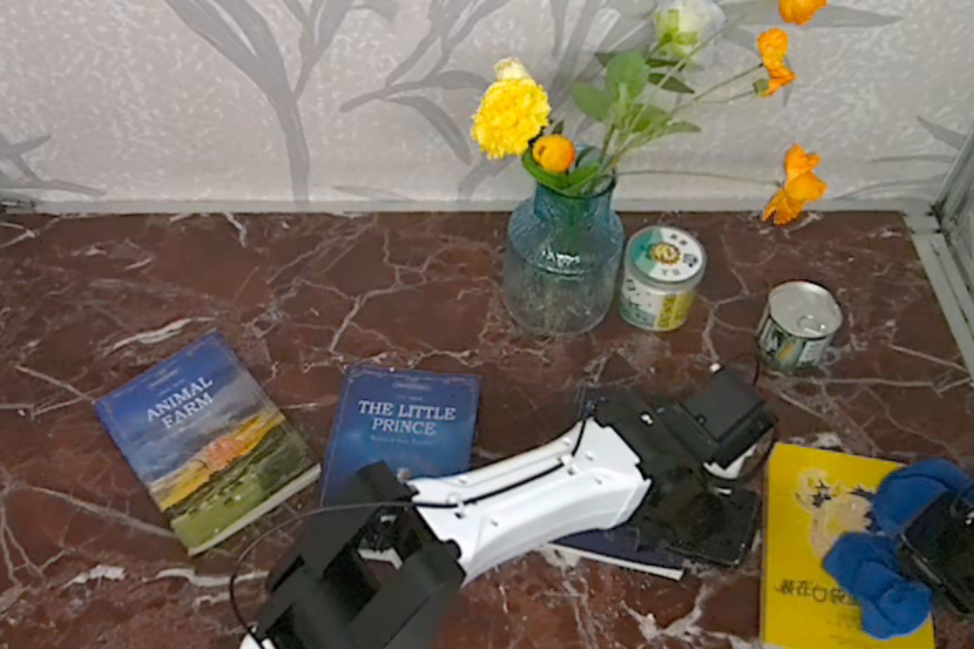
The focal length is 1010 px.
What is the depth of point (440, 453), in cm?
99.8
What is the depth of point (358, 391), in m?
1.06
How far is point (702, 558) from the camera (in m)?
0.84
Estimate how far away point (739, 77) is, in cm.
89.5
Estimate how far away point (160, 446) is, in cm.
101.0
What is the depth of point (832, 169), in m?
1.24
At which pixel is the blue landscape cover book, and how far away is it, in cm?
(198, 429), 102.1 cm
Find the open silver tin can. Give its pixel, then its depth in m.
(804, 319), 1.058 m
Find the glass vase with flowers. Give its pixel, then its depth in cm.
(566, 249), 104.6 cm
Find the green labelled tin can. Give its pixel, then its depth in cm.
(663, 264), 106.7 cm
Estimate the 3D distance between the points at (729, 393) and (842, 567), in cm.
27.1
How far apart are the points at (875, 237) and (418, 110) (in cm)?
57.0
